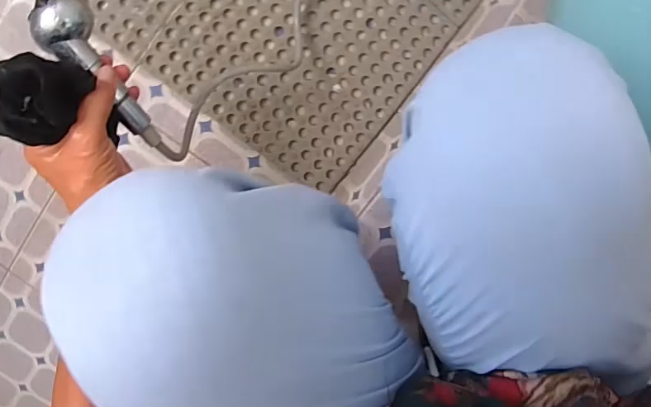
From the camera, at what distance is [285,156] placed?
0.63 meters

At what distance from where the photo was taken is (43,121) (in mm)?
292

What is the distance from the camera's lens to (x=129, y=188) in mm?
188

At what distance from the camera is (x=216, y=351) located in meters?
0.17

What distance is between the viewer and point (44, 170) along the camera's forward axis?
333 mm

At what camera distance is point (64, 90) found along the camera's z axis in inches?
11.62

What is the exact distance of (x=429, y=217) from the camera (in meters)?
0.22
